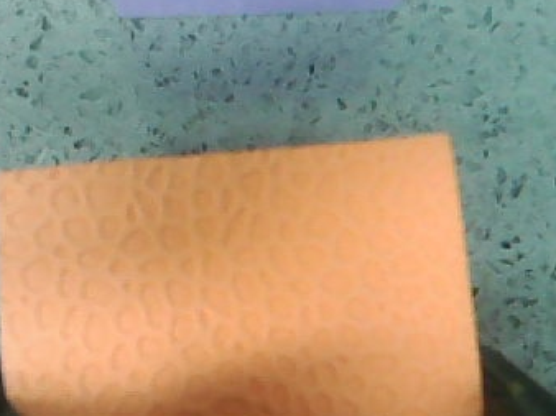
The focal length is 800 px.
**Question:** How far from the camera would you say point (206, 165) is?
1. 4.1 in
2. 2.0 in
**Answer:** 1.

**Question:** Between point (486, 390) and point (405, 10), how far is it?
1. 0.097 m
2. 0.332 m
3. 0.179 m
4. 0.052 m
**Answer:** 1.

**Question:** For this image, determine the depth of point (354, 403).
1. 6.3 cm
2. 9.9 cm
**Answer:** 2.

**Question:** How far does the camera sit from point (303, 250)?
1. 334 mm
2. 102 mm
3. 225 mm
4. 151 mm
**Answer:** 2.

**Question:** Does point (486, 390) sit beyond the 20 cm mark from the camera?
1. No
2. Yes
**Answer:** 1.

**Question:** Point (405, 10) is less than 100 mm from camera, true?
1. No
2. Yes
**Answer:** 1.

